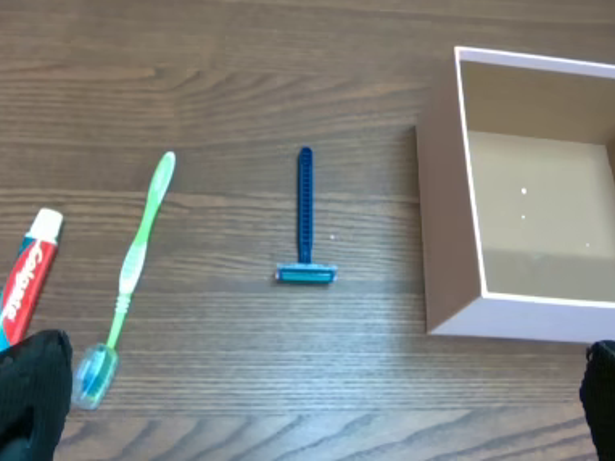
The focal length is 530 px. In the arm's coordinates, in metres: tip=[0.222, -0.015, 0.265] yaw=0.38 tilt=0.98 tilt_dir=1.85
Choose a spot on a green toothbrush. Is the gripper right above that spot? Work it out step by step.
Green toothbrush: at (132, 268)
Going straight down, the gripper lands at: (262, 436)
Gap right in the picture ≈ -0.099 m
Gap up in the picture ≈ 0.105 m
Picture right, in the arm's axes = (cos(yaw), sin(yaw)) = (cos(0.38), sin(0.38)) = (0.929, 0.371)
Picture up, in the arm's axes = (-sin(yaw), cos(yaw)) = (-0.371, 0.929)
Move = gap right × picture right + gap up × picture up = -0.099 × (0.929, 0.371) + 0.105 × (-0.371, 0.929) = (-0.131, 0.061) m
New position = tip + move = (0.222, -0.015) + (-0.131, 0.061) = (0.091, 0.046) m
Distance to move = √((-0.131)² + 0.061²) = 0.145 m
Lined up (within 0.02 m)? 0.145 ≥ 0.02, so no
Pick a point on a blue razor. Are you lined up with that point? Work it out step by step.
Blue razor: at (305, 221)
Going straight down, the gripper lands at: (262, 436)
Gap right in the picture ≈ 0.022 m
Gap up in the picture ≈ 0.149 m
Picture right, in the arm's axes = (cos(yaw), sin(yaw)) = (cos(0.38), sin(0.38)) = (0.929, 0.371)
Picture up, in the arm's axes = (-sin(yaw), cos(yaw)) = (-0.371, 0.929)
Move = gap right × picture right + gap up × picture up = 0.022 × (0.929, 0.371) + 0.149 × (-0.371, 0.929) = (-0.035, 0.147) m
New position = tip + move = (0.222, -0.015) + (-0.035, 0.147) = (0.187, 0.132) m
Distance to move = √((-0.035)² + 0.147²) = 0.151 m
Lined up (within 0.02 m)? 0.151 ≥ 0.02, so no
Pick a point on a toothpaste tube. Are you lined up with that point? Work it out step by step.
Toothpaste tube: at (15, 303)
Going straight down, the gripper lands at: (262, 436)
Gap right in the picture ≈ -0.165 m
Gap up in the picture ≈ 0.073 m
Picture right, in the arm's axes = (cos(yaw), sin(yaw)) = (cos(0.38), sin(0.38)) = (0.929, 0.371)
Picture up, in the arm's axes = (-sin(yaw), cos(yaw)) = (-0.371, 0.929)
Move = gap right × picture right + gap up × picture up = -0.165 × (0.929, 0.371) + 0.073 × (-0.371, 0.929) = (-0.180, 0.007) m
New position = tip + move = (0.222, -0.015) + (-0.180, 0.007) = (0.042, -0.008) m
Distance to move = √((-0.180)² + 0.007²) = 0.180 m
Lined up (within 0.02 m)? 0.180 ≥ 0.02, so no
